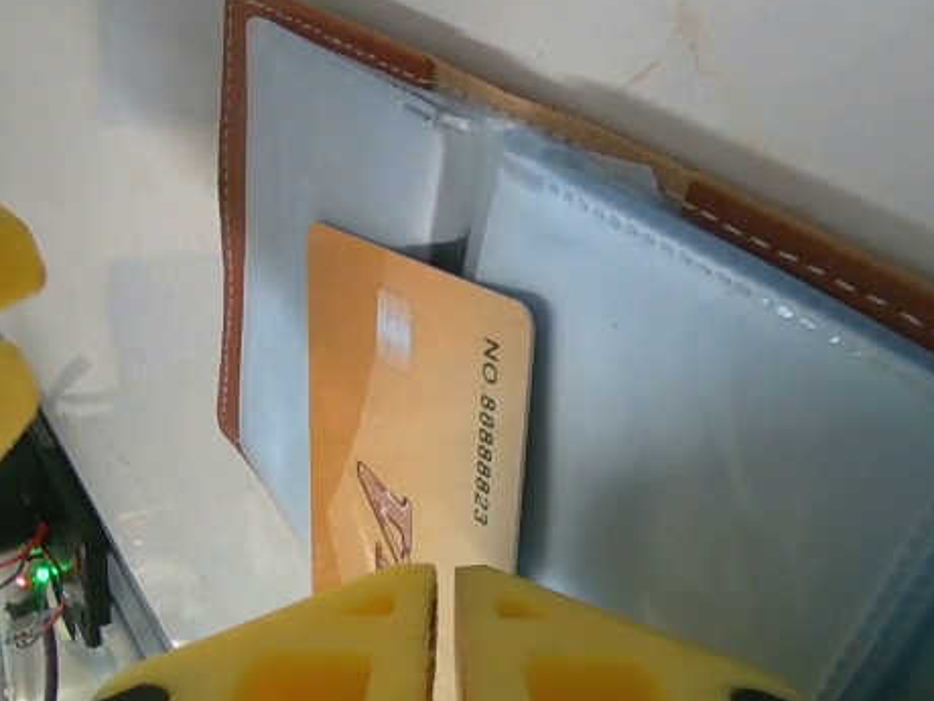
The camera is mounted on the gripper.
Projected onto the approach axis, the distance from the fingertips to the gold credit card at column 409, row 417 comes to 2.5 cm.
Taken left-right from the claw, the gold credit card at column 409, row 417 is located 0.5 cm to the left.
